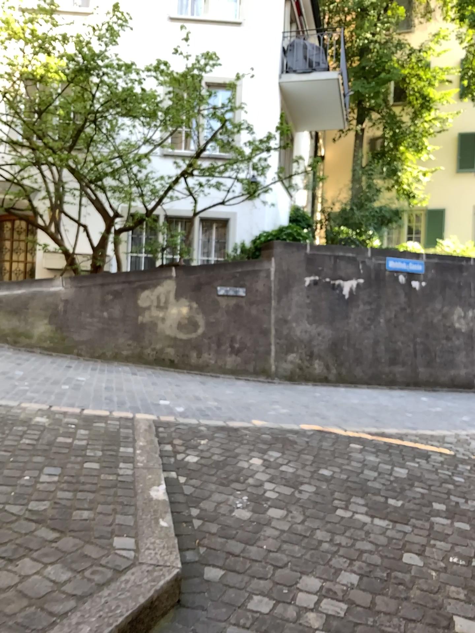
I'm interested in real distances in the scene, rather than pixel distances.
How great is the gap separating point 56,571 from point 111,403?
105 inches

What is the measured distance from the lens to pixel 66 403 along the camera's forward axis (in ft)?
14.1

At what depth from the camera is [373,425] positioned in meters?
4.80

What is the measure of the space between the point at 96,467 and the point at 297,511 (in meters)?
1.08

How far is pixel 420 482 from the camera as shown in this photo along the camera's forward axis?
127 inches

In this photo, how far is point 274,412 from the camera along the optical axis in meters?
4.83

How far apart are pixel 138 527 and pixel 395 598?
107cm

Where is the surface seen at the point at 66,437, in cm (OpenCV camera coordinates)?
(-104, 75, 323)

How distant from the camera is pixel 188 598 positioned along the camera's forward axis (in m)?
2.02

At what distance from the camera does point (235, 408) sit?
16.0ft

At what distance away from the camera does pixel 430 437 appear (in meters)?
4.53

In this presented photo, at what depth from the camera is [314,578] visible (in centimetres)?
215

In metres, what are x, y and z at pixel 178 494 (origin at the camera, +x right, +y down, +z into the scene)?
(-0.32, 0.96, 2.84)

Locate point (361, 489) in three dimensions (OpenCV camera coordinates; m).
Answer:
(0.71, 1.01, 3.07)

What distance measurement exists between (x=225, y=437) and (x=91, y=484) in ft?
4.38

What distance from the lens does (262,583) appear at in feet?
6.92
